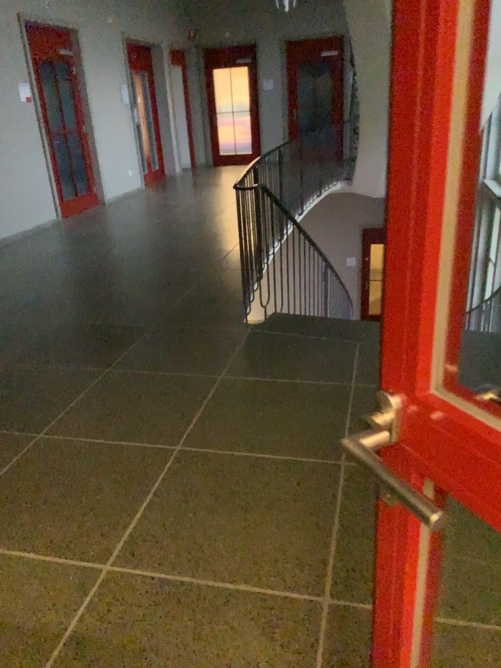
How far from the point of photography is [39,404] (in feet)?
9.37

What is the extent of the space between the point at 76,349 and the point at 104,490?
1.49 meters

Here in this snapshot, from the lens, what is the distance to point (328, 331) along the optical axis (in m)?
3.51

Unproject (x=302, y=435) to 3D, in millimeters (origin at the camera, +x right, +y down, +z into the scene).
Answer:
(238, 486, 2457)

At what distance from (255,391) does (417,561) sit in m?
2.18

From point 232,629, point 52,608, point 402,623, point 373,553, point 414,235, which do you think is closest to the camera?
point 414,235

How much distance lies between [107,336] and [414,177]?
3.33 metres

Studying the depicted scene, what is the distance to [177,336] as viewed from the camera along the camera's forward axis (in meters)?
3.59

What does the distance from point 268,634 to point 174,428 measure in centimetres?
117

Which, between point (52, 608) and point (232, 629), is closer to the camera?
point (232, 629)

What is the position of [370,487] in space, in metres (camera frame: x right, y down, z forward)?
(0.45, 0.60, 2.04)

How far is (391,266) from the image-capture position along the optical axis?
0.59 metres

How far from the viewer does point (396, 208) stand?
561 mm

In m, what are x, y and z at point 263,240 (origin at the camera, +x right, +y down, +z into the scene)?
(0.09, -0.57, 3.60)

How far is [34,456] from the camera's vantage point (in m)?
2.43

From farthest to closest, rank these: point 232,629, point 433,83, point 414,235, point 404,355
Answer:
point 232,629
point 404,355
point 414,235
point 433,83

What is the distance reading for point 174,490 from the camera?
2.16 meters

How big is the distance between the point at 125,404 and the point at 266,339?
1.04 metres

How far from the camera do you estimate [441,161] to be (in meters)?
0.50

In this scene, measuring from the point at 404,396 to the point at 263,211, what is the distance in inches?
126

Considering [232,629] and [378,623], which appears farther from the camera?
[232,629]

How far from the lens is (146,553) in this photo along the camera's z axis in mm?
1855

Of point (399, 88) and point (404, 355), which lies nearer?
point (399, 88)
